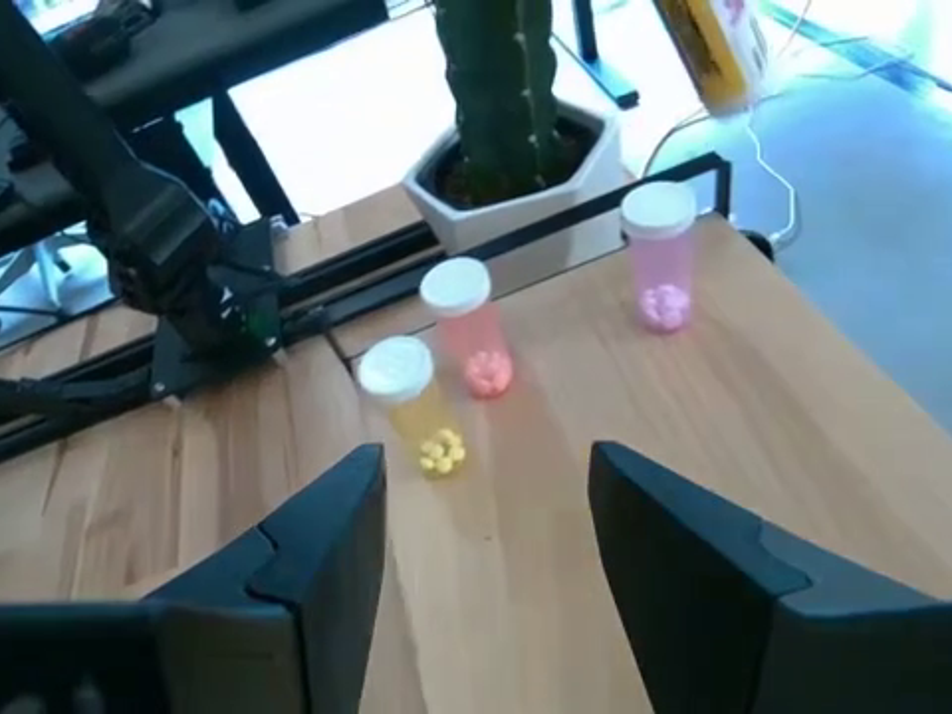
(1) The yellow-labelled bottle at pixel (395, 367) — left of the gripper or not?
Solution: Yes.
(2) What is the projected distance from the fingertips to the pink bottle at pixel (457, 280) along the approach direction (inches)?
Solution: Still 5.8 inches.
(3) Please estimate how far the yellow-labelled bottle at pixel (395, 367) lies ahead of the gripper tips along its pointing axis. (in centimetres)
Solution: Something like 11.5 centimetres.
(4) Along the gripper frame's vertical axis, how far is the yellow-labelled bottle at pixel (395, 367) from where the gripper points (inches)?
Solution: You'd move 1.1 inches down.
